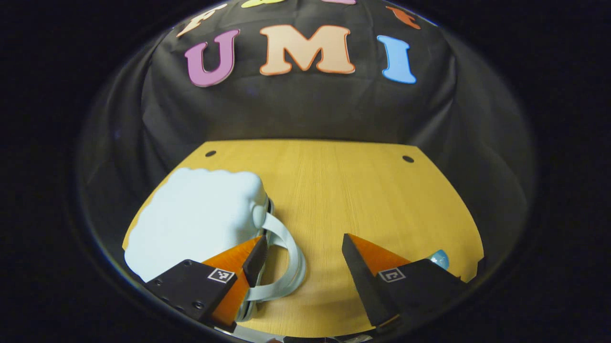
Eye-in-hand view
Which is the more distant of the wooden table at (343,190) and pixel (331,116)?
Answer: Pixel (331,116).
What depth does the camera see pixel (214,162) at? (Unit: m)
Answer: About 0.518 m.
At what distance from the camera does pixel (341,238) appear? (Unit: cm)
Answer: About 27.6 cm.
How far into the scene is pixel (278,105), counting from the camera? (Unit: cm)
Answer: About 52.6 cm.
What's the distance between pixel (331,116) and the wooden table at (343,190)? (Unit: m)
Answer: About 0.349 m.
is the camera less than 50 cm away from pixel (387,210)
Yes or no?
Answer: Yes.
